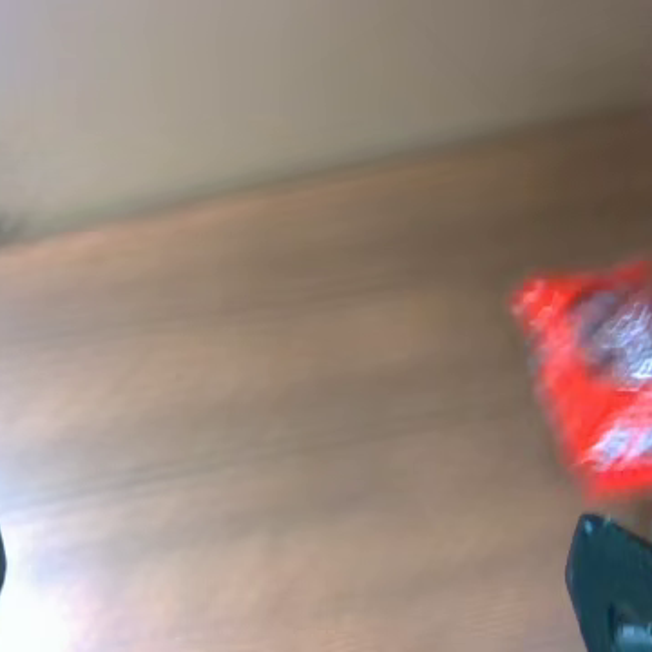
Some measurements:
To bring the tool in line with the red pouch, nudge it right.
Counting only the direction the gripper points, the red pouch is ahead of the jaw tips by 26.3cm.
